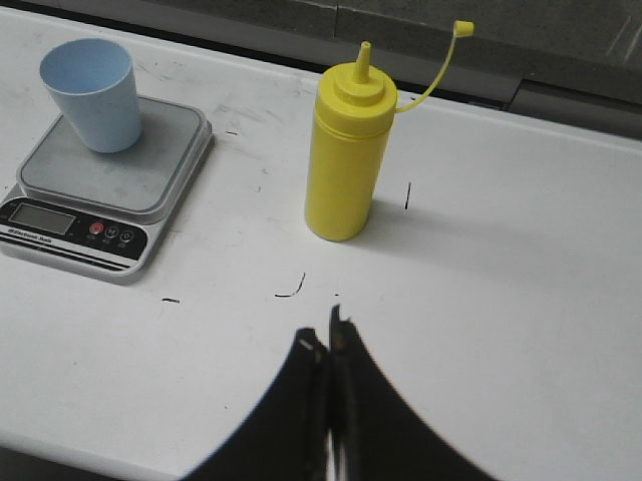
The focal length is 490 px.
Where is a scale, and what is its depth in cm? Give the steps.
Pixel: (87, 212)
Opposite edges: (35, 148), (171, 216)
Span in pixels = √((171 − 35)² + (216 − 148)²) = 152 px
True span ≈ 14.7 cm
Depth = focal length × true span ÷ span in pixels = 490 × 14.7 ÷ 152 = 47.4 cm
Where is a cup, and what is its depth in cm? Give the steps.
Pixel: (85, 72)
Opposite edges: (62, 112), (134, 76)
Span in pixels = √((134 − 62)² + (112 − 76)²) = 80 px
True span ≈ 6.8 cm
Depth = focal length × true span ÷ span in pixels = 490 × 6.8 ÷ 80 = 41.6 cm
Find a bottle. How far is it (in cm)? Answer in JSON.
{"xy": [355, 105], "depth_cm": 35.5}
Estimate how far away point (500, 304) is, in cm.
45.9
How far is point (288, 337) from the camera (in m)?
0.425
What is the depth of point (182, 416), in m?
0.382
